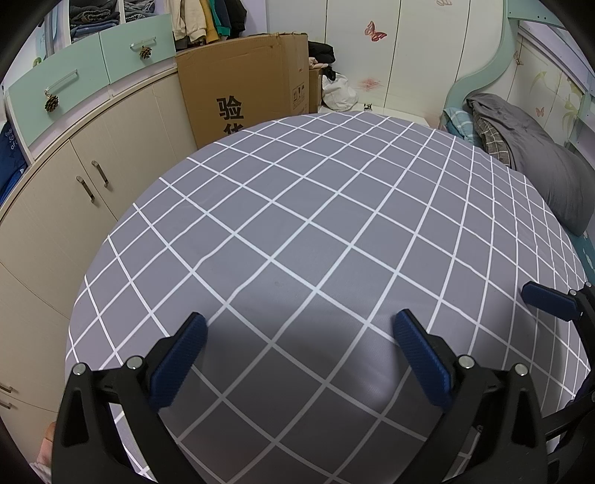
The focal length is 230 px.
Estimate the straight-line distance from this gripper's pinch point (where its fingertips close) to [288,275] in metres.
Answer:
0.020

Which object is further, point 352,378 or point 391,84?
point 391,84

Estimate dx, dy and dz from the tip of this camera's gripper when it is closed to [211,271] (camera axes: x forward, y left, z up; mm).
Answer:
(6, 56, 20)

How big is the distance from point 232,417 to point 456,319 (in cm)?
13.8

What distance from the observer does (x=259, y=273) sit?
0.447ft

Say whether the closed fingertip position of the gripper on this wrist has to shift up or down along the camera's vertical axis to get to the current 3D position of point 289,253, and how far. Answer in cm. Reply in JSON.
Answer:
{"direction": "up", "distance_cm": 3.2}

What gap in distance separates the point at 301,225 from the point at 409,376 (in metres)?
0.118

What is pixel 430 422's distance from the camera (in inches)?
3.10

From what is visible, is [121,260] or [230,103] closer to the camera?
[121,260]

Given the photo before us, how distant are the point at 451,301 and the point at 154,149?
92.1 centimetres

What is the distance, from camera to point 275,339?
112 millimetres

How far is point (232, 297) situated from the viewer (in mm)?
127

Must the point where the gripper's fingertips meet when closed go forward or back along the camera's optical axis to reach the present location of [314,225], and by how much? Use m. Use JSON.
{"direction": "forward", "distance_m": 0.027}

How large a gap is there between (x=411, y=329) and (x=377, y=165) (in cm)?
16.5

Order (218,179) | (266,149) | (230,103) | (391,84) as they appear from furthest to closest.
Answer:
1. (391,84)
2. (230,103)
3. (266,149)
4. (218,179)

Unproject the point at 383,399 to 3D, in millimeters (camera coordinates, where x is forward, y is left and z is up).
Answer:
(90, -42, -75)

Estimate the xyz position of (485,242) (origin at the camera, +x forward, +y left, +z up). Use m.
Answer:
(0.147, -0.158, 0.005)

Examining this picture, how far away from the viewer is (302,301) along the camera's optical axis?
0.411ft

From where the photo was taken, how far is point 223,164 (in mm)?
208

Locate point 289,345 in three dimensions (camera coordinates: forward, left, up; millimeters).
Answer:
(110, 5, -50)

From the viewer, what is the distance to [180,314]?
0.119 m

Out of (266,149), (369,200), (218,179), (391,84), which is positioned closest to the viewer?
(369,200)

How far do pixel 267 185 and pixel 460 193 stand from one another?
188 mm

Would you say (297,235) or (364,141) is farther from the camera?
(364,141)

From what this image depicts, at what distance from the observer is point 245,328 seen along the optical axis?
116 millimetres

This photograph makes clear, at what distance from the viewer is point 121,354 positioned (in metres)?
0.100

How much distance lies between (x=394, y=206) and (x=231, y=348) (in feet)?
0.505
